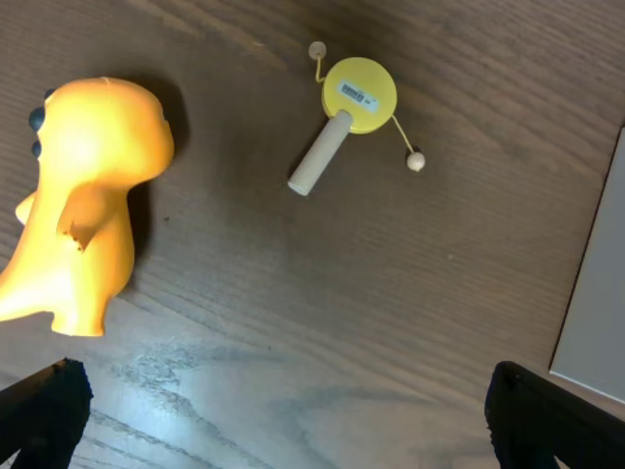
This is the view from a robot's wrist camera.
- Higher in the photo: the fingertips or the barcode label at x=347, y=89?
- The barcode label at x=347, y=89
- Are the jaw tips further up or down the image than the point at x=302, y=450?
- Up
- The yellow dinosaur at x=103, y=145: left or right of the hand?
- Left
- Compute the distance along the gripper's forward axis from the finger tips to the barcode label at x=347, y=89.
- 218 mm
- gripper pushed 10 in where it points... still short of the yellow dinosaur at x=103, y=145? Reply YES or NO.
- NO
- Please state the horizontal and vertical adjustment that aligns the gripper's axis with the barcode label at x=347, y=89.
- 42 mm right / 37 mm up
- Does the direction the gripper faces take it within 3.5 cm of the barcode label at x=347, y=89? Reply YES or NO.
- NO
